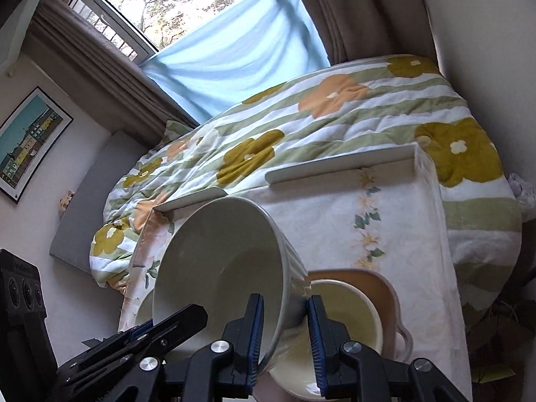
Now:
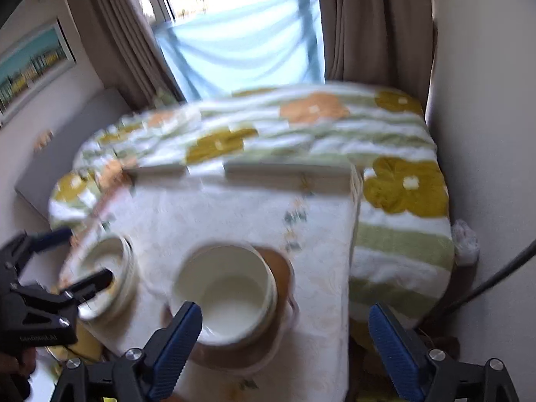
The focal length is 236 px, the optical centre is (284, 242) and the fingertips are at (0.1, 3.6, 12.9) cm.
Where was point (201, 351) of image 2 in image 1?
out of view
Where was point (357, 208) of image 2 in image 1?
[437, 191]
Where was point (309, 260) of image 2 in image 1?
[397, 265]
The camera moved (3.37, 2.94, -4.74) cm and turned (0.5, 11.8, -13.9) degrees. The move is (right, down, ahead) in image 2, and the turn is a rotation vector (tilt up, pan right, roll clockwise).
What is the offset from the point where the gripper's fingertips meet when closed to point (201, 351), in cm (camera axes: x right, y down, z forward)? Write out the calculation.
Same point in image 1: out of view, so can't triangulate
Estimated depth ≈ 20.5 cm
Right of the camera ≈ -8.2 cm
Down from the camera ≈ 10.8 cm
Offset = (right, down, depth) − fingertips = (-8.2, 10.8, 20.5) − (0.1, 3.6, 12.9) = (-8.3, 7.2, 7.6) cm
Between the fingers? no
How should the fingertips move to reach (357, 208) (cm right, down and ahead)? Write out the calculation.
Same point in image 1: (437, 191)
Lens distortion: too large to triangulate
Estimated depth ≈ 30.0 cm
Right of the camera ≈ 9.7 cm
Down from the camera ≈ -4.6 cm
Offset = (right, down, depth) − fingertips = (9.7, -4.6, 30.0) − (0.1, 3.6, 12.9) = (9.6, -8.2, 17.1) cm
Between the fingers? no
